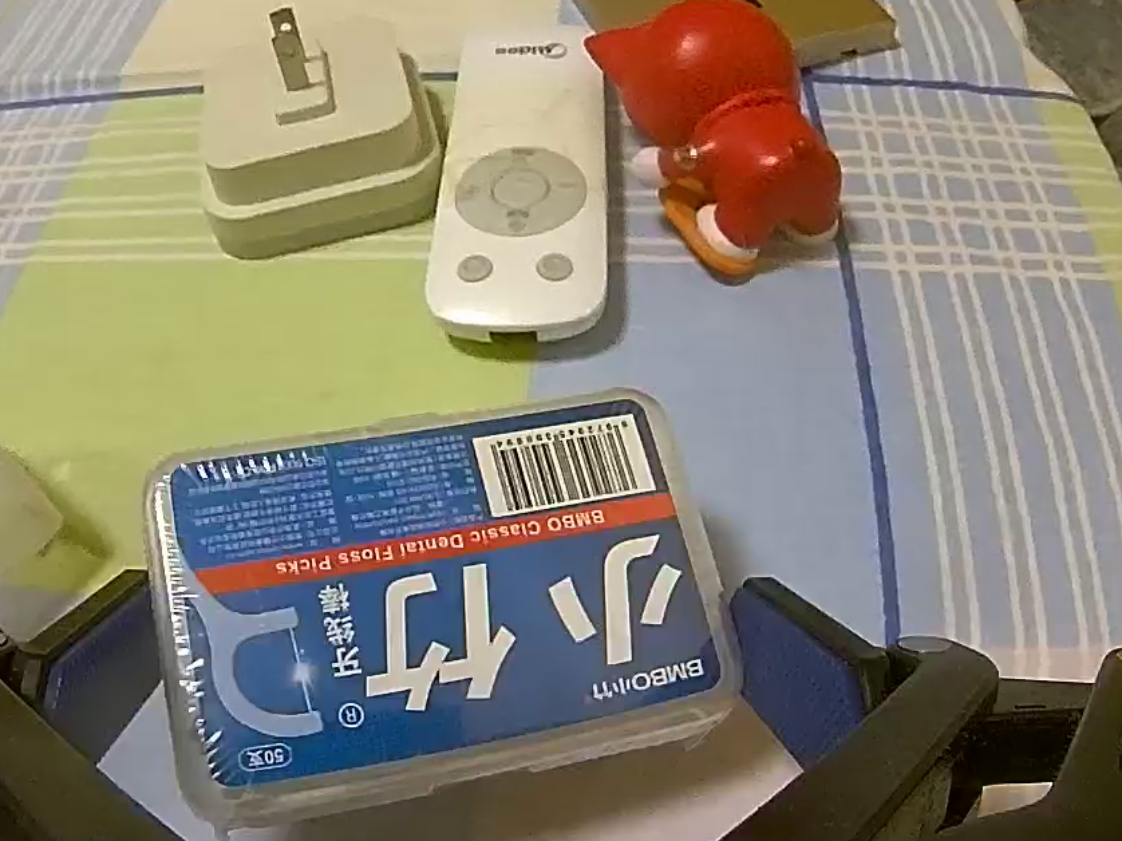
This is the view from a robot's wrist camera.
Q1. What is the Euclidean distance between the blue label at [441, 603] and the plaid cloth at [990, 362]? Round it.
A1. 15 centimetres.

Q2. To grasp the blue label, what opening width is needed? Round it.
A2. 4 centimetres.

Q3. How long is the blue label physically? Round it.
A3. 7 centimetres.

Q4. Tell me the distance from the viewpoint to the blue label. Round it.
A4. 12 centimetres.

